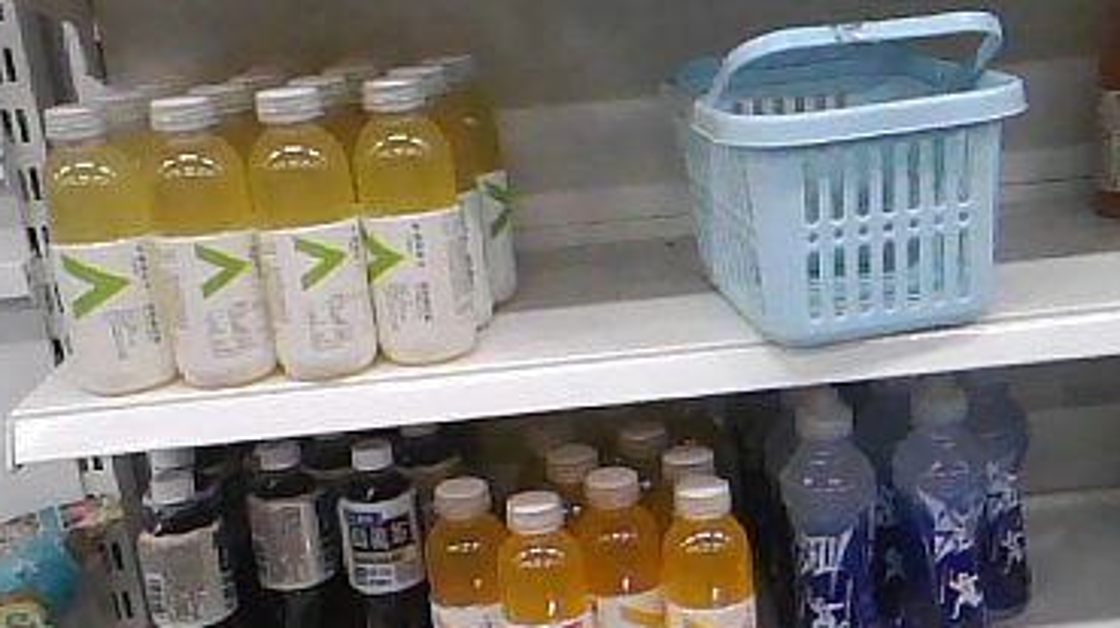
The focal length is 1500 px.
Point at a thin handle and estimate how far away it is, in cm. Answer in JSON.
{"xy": [963, 22], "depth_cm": 90.5}
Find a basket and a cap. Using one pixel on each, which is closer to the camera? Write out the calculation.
Basket: pixel (842, 150), depth ≈ 91.0 cm
Cap: pixel (538, 514), depth ≈ 104.1 cm
Compare the depths: 91.0 < 104.1
Answer: basket
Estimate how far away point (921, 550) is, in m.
1.129
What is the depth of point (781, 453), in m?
1.165
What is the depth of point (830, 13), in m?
1.263
